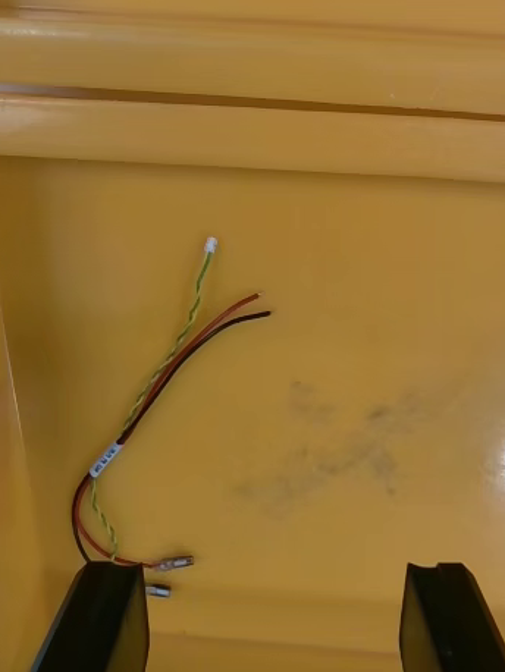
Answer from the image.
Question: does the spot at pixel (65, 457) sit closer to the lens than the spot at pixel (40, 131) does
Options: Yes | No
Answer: No

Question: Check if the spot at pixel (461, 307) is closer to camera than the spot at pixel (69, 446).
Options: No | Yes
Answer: Yes

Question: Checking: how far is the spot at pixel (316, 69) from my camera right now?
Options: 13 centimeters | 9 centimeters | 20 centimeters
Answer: 13 centimeters

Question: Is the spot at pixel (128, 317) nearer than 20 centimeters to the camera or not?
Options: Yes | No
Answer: No

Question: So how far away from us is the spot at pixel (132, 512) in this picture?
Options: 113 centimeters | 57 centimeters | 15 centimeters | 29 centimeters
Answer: 29 centimeters

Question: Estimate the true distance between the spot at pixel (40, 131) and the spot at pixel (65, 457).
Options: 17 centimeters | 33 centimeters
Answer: 17 centimeters

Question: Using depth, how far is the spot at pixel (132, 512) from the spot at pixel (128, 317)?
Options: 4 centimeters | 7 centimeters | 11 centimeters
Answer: 11 centimeters

